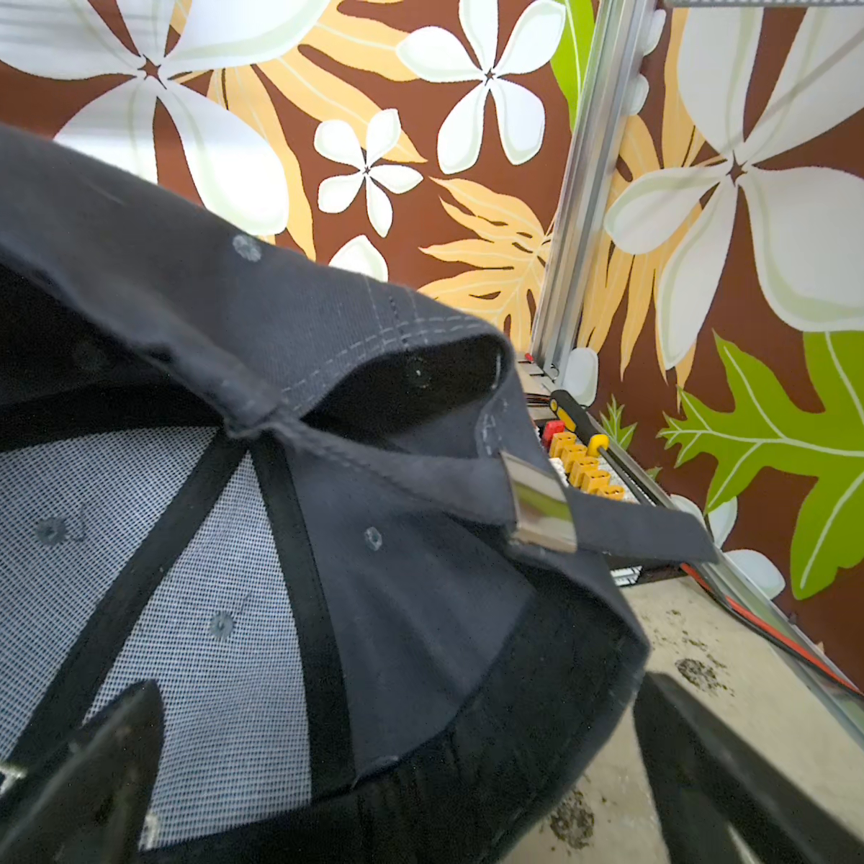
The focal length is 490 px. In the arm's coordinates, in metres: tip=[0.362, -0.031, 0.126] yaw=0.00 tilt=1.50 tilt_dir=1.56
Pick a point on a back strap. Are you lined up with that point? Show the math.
Back strap: at (426, 479)
Spot straight below the gripper: (388, 841)
Offset right in the image ≈ 0.003 m
Offset up in the image ≈ 0.017 m
Image right, in the arm's axes = (cos(yaw), sin(yaw)) = (cos(0.00), sin(0.00)) = (1.000, 0.000)
Image up, in the arm's axes = (-sin(yaw), cos(yaw)) = (0.000, 1.000)
Move = offset right × image right + offset up × image up = 0.003 × (1.000, 0.000) + 0.017 × (0.000, 1.000) = (0.003, 0.017) m
Target = tip + move = (0.362, -0.031) + (0.003, 0.017) = (0.365, -0.014) m
Length of the move = √(0.003² + 0.017²) = 0.017 m
Lined up (within 0.02 m)? 0.017 < 0.02, so yes
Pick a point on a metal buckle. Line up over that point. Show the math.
Metal buckle: at (538, 509)
Spot straight below the gripper: (388, 841)
Offset right in the image ≈ 0.028 m
Offset up in the image ≈ 0.024 m
Image right, in the arm's axes = (cos(yaw), sin(yaw)) = (cos(0.00), sin(0.00)) = (1.000, 0.000)
Image up, in the arm's axes = (-sin(yaw), cos(yaw)) = (0.000, 1.000)
Move = offset right × image right + offset up × image up = 0.028 × (1.000, 0.000) + 0.024 × (0.000, 1.000) = (0.028, 0.024) m
Target = tip + move = (0.362, -0.031) + (0.028, 0.024) = (0.390, -0.007) m
Length of the move = √(0.028² + 0.024²) = 0.037 m
Already lined up (within 0.02 m)? 0.037 ≥ 0.02, so no
